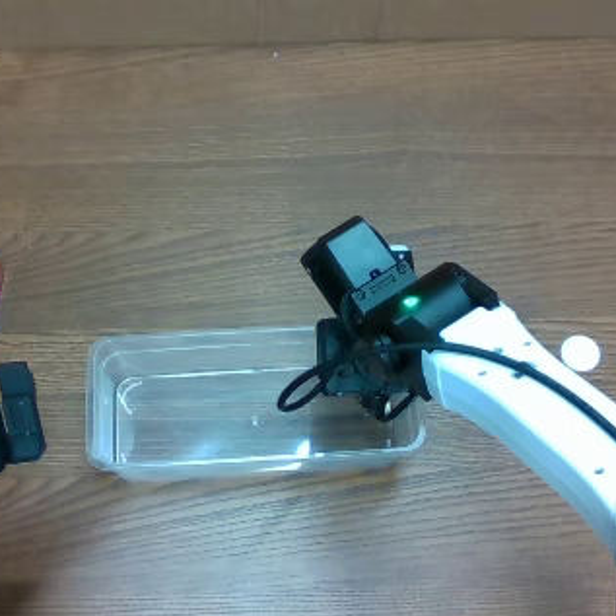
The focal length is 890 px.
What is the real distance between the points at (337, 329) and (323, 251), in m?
0.116
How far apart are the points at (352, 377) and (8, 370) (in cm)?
30.2
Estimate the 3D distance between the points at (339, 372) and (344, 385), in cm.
1.3
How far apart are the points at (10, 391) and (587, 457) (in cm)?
36.3
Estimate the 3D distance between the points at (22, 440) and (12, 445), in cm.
0.8
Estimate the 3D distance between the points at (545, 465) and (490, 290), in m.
0.123
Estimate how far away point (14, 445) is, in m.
0.598
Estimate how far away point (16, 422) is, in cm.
59.4
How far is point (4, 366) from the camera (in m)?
0.590
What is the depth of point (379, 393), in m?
0.766
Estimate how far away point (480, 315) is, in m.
0.564
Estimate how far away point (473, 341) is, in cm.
55.2
